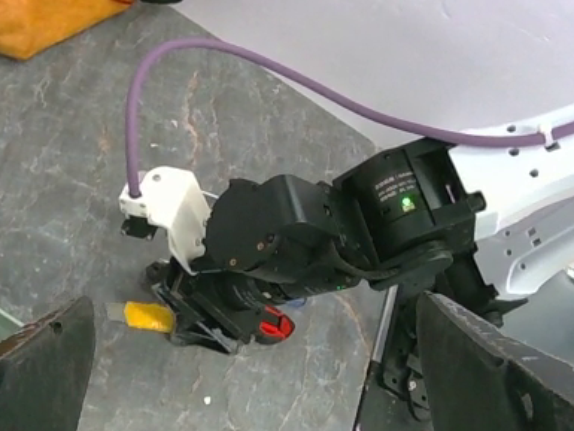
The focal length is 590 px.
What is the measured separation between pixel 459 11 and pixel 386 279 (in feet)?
1.58

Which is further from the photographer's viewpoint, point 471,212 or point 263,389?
point 263,389

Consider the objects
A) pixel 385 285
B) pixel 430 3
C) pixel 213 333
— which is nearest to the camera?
pixel 385 285

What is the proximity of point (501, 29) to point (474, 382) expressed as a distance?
0.73 m

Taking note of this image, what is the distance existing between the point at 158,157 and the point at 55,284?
195 millimetres

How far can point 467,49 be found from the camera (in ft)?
2.54

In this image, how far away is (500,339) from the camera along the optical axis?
11.2 centimetres

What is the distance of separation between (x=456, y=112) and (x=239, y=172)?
34.2cm

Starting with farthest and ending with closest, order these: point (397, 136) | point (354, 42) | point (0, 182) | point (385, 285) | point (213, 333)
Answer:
point (397, 136) > point (354, 42) > point (0, 182) > point (213, 333) > point (385, 285)

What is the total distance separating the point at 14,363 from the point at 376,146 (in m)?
0.78

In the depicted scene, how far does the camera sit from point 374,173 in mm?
391

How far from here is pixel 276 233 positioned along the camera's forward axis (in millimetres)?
352

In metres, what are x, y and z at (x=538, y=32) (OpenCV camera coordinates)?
(0.310, -0.226, 0.736)

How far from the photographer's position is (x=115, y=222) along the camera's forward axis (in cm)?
57.9

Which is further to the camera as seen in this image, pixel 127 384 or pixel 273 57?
pixel 273 57

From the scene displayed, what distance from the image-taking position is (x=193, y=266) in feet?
1.38

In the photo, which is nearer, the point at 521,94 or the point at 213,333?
the point at 213,333

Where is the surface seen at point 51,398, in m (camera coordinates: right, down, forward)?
(-0.048, 0.038, 0.116)

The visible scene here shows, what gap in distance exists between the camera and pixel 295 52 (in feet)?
2.75

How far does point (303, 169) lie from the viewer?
75.4cm

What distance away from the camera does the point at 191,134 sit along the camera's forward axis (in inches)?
27.21

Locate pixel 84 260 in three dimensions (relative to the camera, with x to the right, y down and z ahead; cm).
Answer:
(-19.1, 4.2, 54.2)

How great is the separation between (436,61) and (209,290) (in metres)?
0.51
